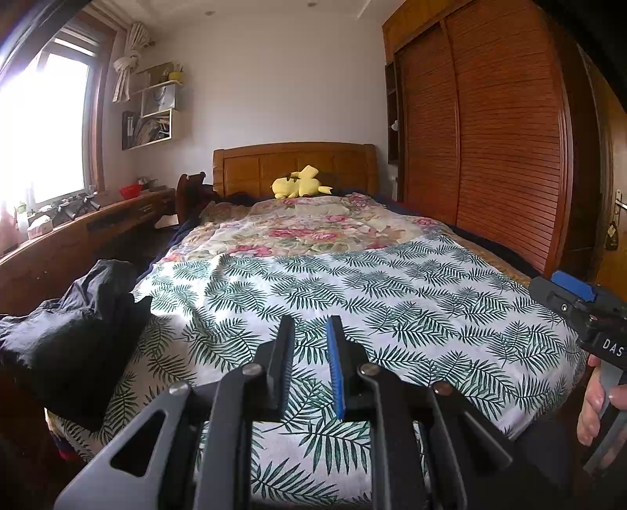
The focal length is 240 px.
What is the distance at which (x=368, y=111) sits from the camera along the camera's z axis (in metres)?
1.917

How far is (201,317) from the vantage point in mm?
525

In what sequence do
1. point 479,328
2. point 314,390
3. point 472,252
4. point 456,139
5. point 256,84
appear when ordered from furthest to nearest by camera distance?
point 256,84
point 456,139
point 472,252
point 479,328
point 314,390

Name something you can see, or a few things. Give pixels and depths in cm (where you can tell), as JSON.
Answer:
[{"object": "cluttered desk", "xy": [78, 228]}, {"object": "yellow plush toy", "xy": [300, 183], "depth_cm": 185.1}, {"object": "leaf-print sheet", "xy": [353, 298], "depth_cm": 62.0}, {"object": "floral quilt", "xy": [314, 228], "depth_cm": 130.2}, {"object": "wardrobe", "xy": [490, 137], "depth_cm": 78.2}, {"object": "dark crumpled garment", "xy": [75, 330]}]

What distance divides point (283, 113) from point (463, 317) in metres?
2.089

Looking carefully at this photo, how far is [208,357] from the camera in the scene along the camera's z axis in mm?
389

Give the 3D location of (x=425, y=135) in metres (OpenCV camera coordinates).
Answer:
(0.787, -0.860, 1.356)

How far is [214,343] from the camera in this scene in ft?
1.455

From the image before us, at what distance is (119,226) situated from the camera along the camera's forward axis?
1.156 m

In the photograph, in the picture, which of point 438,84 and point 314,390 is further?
point 438,84

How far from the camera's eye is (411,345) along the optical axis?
433 millimetres

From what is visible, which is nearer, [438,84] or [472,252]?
[472,252]

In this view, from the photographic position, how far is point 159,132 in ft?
5.142

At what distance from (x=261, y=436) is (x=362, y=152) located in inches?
87.14

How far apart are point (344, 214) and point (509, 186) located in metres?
1.050

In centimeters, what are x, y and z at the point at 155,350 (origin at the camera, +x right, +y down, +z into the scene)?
(-30.9, 17.9, 38.2)

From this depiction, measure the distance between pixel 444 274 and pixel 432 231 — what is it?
34.5 cm

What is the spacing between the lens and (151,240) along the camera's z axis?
1.397 meters
